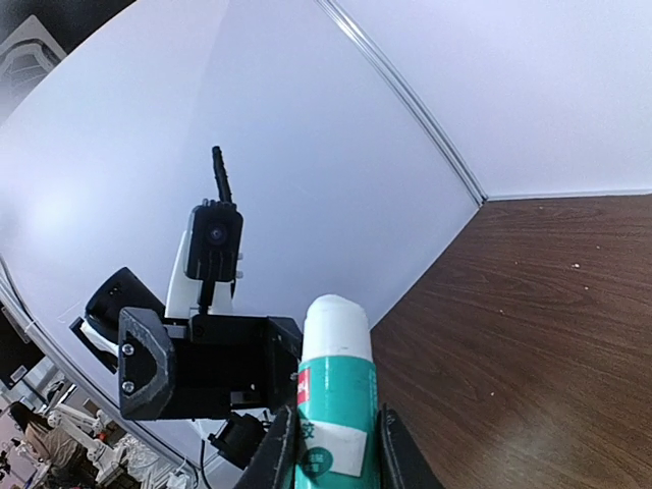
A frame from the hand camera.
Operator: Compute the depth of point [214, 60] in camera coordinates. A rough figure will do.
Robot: 67 cm
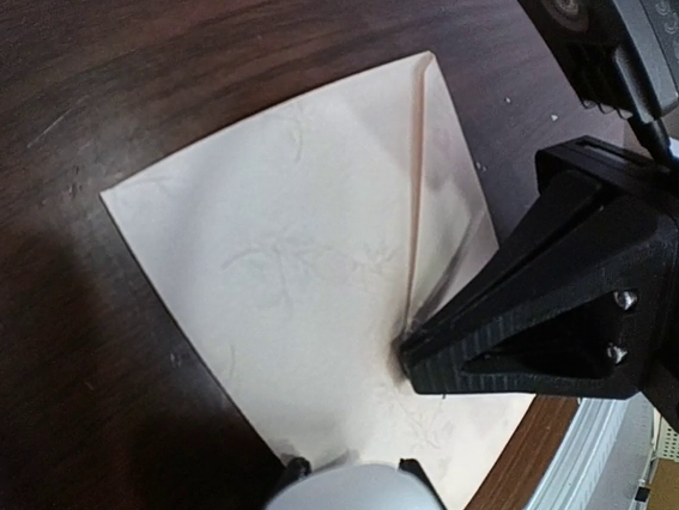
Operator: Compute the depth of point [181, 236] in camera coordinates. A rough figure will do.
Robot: 8 cm
